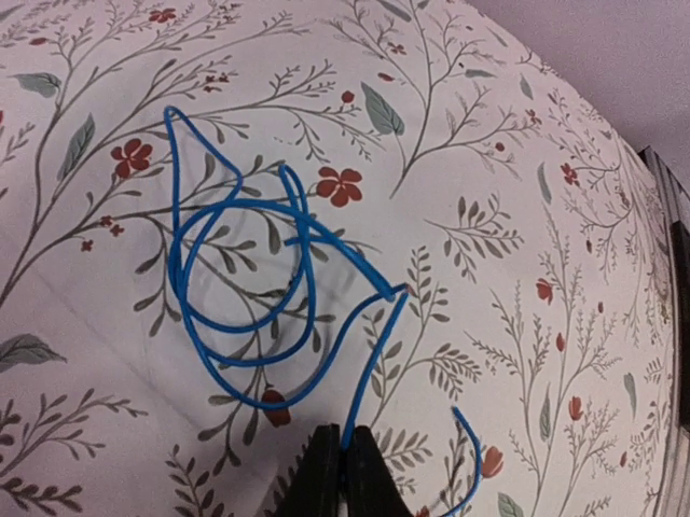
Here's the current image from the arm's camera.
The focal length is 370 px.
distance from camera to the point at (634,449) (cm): 13.7
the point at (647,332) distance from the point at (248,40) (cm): 28.5
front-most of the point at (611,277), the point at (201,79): point at (201,79)
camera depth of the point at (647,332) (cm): 17.6
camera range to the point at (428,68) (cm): 18.7
